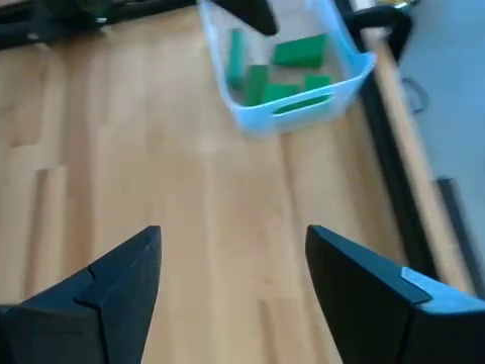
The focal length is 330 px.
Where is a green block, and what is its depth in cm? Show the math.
Position in the image: (297, 54)
Edges: (274, 48), (324, 51)
Apparent size = √((324 − 274)² + (51 − 48)²) = 50 px
Real size ≈ 5.9 cm
Distance from the camera = focal length × real size ÷ apparent size = 330 × 5.9 ÷ 50 = 38.9 cm
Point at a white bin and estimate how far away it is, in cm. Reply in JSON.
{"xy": [308, 18], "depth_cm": 42.0}
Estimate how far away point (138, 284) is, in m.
0.081
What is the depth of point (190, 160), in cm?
38.6
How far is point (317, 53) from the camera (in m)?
0.380
